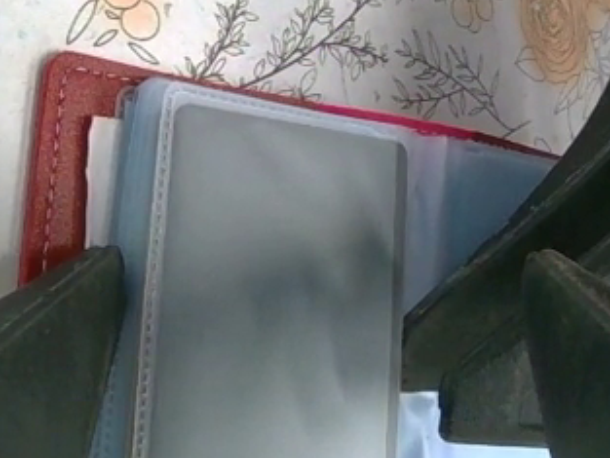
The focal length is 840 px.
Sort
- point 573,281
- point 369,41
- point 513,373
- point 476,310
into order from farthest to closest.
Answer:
point 369,41 > point 476,310 > point 513,373 > point 573,281

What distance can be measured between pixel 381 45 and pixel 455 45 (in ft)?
0.10

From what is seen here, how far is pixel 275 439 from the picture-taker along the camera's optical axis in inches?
6.49

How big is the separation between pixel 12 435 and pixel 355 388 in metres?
0.09

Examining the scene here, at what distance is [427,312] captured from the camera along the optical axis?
0.583 feet

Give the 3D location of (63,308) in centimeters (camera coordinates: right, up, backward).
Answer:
(-3.4, -1.1, -12.0)

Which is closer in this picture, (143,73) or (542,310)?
(542,310)

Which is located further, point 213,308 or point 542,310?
point 213,308

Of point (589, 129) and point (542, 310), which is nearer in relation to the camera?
point (542, 310)

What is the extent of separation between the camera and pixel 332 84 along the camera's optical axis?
19.4cm

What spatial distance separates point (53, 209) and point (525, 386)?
0.09 m

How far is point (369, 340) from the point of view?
179 millimetres

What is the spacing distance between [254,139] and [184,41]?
0.03 metres

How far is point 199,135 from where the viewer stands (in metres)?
0.15

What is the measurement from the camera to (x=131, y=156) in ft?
0.51

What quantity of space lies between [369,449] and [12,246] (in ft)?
0.27

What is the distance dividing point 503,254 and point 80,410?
0.09 m

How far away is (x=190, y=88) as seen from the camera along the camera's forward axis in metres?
0.16

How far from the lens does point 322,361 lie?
6.74 inches

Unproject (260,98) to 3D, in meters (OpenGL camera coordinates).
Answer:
(-0.009, 0.026, -0.166)

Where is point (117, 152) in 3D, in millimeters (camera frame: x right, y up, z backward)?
(-35, 14, -157)

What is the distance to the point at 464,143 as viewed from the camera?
0.666 ft

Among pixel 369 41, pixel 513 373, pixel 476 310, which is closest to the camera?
pixel 513 373
